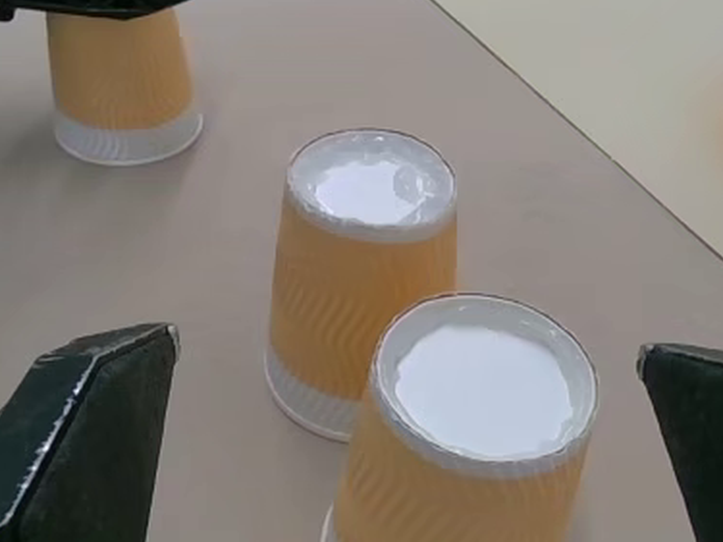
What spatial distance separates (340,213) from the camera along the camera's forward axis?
9.15 inches

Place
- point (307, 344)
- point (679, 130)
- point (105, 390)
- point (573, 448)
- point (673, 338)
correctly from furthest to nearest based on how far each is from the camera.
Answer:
point (679, 130) → point (673, 338) → point (307, 344) → point (573, 448) → point (105, 390)

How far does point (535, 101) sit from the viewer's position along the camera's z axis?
1.575ft

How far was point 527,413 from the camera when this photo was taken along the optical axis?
0.585ft

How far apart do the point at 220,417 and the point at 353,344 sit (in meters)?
0.064

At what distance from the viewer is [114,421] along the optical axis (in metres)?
0.076

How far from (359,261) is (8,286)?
169 mm

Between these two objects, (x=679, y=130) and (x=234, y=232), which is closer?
(x=234, y=232)

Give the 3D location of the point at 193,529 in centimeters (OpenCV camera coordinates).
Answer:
(-5.4, 8.3, 23.9)

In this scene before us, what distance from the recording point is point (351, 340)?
9.67 inches

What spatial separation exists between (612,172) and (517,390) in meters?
0.273

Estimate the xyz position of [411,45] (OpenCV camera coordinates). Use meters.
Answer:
(0.034, -0.155, 0.531)

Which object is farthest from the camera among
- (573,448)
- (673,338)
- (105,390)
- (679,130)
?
(679,130)

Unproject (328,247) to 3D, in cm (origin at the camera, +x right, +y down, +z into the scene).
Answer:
(-1.0, -0.7, 23.4)

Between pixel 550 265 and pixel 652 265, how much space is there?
5.1 centimetres

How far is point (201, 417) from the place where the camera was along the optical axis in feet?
0.900

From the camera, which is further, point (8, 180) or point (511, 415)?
point (8, 180)

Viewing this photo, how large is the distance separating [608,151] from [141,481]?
0.402m

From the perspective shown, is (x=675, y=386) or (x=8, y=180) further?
(x=8, y=180)

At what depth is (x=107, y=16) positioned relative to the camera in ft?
1.052

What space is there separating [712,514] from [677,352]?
0.79 inches

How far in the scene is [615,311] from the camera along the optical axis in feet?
1.099

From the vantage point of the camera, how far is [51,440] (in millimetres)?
65
